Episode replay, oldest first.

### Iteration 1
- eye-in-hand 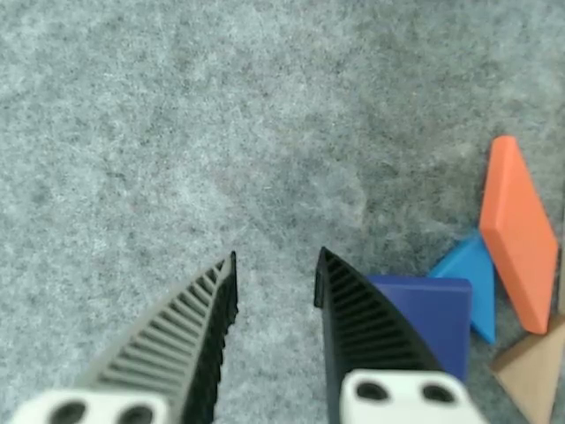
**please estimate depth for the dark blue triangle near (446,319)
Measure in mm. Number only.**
128


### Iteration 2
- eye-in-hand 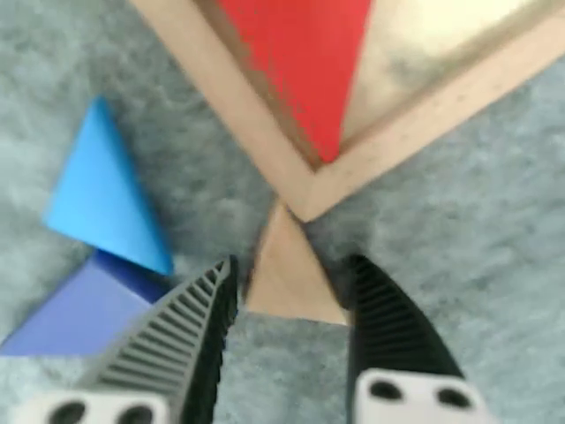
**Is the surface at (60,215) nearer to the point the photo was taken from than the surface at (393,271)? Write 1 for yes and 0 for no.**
1

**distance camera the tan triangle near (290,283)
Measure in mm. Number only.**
108

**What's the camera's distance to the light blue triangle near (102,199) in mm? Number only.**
96


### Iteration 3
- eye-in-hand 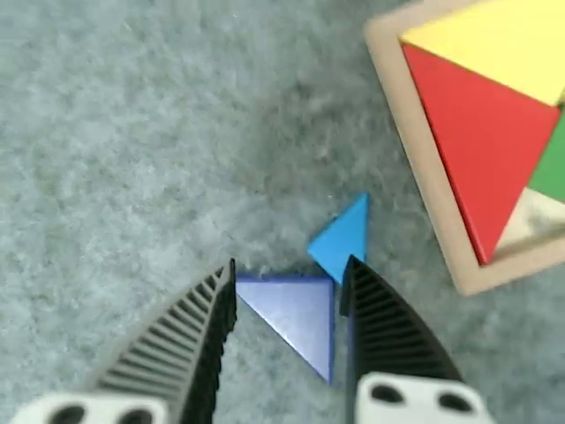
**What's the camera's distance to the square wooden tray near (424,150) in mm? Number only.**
152

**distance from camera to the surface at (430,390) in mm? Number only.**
73

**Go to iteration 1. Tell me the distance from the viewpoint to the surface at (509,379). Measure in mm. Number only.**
149

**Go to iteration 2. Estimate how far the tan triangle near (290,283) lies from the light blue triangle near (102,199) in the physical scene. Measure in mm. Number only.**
52

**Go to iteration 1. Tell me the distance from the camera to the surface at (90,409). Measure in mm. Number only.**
68

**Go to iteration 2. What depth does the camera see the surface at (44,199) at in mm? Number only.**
114

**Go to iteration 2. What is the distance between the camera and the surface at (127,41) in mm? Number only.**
96

